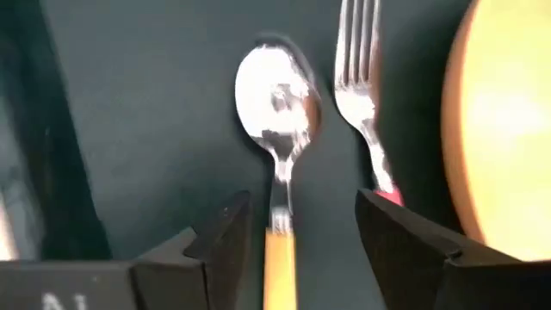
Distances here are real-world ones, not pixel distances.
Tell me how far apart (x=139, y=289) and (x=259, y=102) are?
99 millimetres

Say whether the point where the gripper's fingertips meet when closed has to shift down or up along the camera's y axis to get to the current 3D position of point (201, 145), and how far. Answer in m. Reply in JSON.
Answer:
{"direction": "up", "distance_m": 0.024}

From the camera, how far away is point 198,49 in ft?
0.408

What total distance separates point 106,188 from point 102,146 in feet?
0.056

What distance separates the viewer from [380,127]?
0.146 meters

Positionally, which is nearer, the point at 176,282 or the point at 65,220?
the point at 176,282

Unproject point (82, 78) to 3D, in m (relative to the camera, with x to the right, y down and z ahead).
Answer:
(-0.079, -0.032, 0.112)

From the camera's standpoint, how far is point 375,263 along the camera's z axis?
8.9 cm

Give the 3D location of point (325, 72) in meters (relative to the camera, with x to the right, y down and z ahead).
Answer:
(0.024, -0.043, 0.140)

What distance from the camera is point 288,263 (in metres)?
0.122

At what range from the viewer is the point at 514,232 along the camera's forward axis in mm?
148

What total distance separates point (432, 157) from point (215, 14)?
0.442ft

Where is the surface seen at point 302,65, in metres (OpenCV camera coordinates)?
(0.012, -0.044, 0.134)

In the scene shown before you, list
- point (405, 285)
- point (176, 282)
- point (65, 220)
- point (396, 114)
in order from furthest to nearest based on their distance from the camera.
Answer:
point (396, 114) > point (65, 220) > point (405, 285) > point (176, 282)

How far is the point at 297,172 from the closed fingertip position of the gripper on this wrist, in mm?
27

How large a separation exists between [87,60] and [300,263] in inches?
5.05

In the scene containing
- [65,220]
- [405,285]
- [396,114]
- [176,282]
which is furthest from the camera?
[396,114]

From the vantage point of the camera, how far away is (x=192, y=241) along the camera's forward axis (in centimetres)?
6.6

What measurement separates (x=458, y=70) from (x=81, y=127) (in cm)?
16.3

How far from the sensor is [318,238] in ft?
0.445

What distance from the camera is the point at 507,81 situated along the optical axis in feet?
0.506

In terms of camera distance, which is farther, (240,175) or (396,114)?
(396,114)

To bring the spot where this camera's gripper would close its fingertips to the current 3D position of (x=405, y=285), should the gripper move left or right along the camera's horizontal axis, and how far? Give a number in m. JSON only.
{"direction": "right", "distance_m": 0.023}

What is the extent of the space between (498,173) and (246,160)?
137 millimetres

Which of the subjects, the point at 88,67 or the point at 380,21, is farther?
the point at 380,21

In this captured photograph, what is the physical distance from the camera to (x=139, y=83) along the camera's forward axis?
4.63 inches

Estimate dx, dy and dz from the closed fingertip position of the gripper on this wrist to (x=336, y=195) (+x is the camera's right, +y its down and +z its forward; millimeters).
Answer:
(19, 0, 29)
